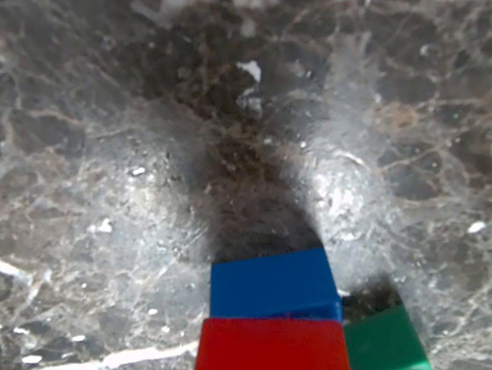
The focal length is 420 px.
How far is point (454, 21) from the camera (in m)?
0.090
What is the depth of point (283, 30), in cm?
8.9
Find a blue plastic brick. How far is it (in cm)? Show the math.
Position in the image: (281, 284)
Endpoints: (210, 280), (334, 284)
Apparent size = sqrt((334 - 210)^2 + (284 - 280)^2) = 124 px
Physical size ≈ 3.2 cm
Distance from the camera = focal length * physical size / apparent size = 420 * 3.2 / 124 = 10.8 cm
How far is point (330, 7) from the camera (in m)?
0.087
